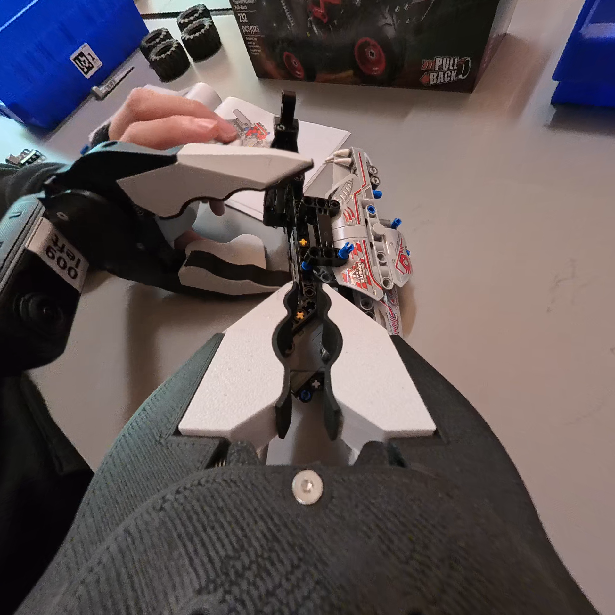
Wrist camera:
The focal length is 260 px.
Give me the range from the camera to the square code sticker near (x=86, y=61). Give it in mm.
About 435 millimeters

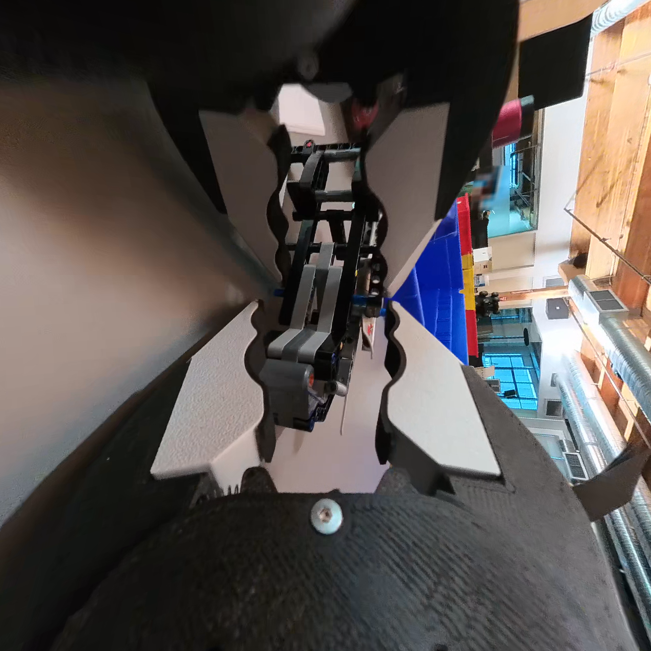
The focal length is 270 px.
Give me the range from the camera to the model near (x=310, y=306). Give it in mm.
About 153 millimeters

